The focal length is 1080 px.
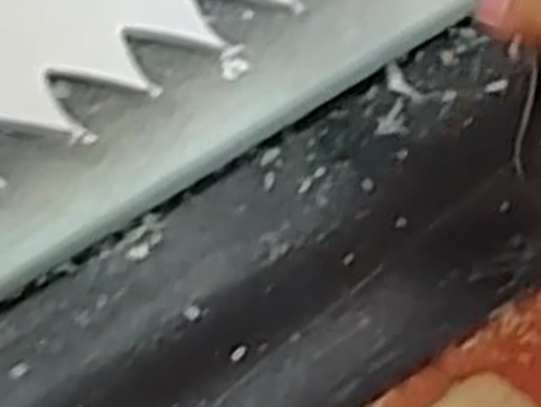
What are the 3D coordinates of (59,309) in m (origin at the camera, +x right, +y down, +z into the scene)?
(-0.105, 0.053, 0.532)

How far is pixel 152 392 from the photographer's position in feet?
1.678

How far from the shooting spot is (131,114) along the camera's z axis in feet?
1.744

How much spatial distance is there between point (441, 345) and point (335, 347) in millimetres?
52

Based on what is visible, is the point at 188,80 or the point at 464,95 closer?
the point at 188,80

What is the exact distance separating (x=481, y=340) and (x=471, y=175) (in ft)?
0.281

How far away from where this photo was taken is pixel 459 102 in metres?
0.595

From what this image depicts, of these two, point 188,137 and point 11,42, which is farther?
point 11,42

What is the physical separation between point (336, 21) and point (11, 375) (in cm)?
24.1

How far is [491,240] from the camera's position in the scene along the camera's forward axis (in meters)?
0.545

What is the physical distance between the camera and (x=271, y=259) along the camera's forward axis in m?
0.550

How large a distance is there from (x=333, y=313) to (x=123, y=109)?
5.66 inches

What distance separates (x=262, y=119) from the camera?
0.549m

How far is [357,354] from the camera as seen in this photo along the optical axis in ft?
1.690

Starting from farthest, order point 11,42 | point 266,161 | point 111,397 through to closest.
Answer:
point 11,42 > point 266,161 > point 111,397

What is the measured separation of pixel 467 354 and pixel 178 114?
180mm

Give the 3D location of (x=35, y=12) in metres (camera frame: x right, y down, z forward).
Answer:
(-0.142, -0.116, 0.643)

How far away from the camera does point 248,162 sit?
569 mm

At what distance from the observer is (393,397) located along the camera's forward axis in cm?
52.4

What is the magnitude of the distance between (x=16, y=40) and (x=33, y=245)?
18.3 centimetres

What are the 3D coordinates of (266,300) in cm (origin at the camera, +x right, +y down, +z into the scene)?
(-0.3, 4.8, 53.7)

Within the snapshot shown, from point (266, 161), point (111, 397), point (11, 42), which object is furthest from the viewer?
point (11, 42)
